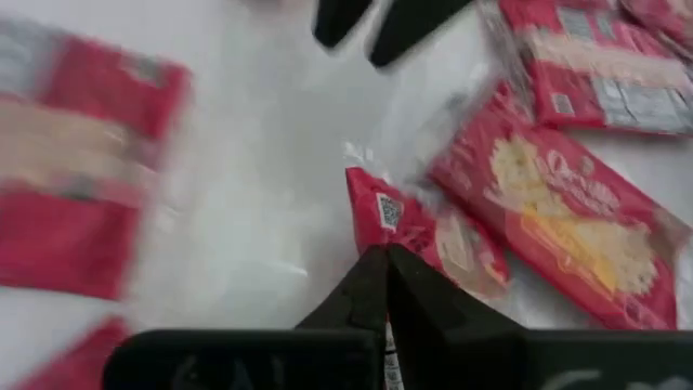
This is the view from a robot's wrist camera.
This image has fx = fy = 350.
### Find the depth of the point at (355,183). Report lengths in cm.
12.2 cm

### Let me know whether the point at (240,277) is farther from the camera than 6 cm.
yes

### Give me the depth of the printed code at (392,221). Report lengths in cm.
11.8 cm

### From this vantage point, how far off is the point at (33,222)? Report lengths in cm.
12.3 cm

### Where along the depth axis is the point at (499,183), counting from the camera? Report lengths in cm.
18.6 cm

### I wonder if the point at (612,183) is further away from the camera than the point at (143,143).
yes

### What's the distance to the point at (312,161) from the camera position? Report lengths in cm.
17.3 cm

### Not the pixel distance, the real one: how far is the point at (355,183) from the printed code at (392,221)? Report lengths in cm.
1.8 cm

